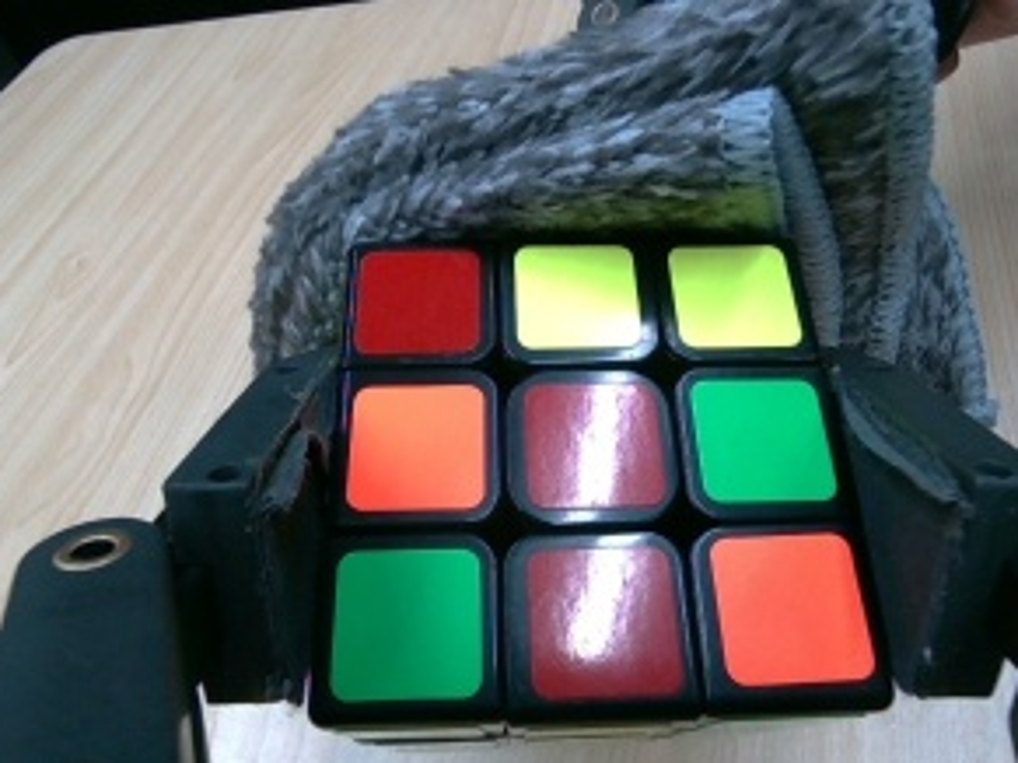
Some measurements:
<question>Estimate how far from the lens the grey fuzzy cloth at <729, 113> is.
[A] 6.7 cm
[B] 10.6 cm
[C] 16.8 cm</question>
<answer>B</answer>
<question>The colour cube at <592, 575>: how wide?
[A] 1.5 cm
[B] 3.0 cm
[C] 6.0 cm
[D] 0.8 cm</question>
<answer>C</answer>
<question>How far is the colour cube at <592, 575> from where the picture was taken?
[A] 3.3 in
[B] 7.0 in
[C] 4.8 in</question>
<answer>A</answer>
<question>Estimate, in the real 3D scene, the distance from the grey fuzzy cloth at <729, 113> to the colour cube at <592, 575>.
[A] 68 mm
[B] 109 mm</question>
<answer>A</answer>
